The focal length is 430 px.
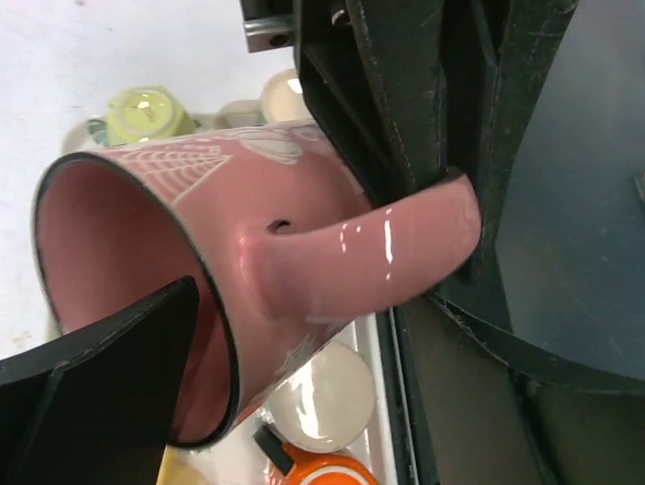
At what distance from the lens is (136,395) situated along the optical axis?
101 millimetres

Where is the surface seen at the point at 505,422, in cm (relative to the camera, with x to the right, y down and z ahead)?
(3.0, 2.9, 7.0)

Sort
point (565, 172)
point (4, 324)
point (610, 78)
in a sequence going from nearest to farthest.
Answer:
point (4, 324), point (565, 172), point (610, 78)

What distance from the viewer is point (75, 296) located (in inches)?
5.39

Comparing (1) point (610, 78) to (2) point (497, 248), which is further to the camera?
(1) point (610, 78)

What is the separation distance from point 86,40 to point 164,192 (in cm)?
52.2

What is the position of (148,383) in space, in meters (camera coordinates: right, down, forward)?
(-0.044, 0.036, 0.107)

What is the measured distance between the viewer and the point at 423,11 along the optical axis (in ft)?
0.275

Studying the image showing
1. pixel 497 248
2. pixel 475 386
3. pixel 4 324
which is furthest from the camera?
pixel 497 248

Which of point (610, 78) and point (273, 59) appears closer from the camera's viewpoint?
point (273, 59)

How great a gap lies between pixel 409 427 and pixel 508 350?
0.393 m

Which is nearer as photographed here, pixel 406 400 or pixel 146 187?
pixel 146 187

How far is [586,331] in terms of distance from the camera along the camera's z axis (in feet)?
1.637

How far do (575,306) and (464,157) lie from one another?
487mm

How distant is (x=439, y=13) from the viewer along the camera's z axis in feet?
0.278

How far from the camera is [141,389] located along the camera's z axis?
0.103 meters

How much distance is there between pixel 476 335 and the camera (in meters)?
0.094

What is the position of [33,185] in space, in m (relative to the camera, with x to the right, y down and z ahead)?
(-0.303, -0.060, 0.438)

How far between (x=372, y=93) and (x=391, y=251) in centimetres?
3.5

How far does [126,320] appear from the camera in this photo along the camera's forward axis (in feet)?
0.338

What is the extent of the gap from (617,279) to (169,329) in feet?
1.857

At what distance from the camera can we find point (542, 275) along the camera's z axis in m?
0.512

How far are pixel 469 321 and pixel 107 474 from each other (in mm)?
87
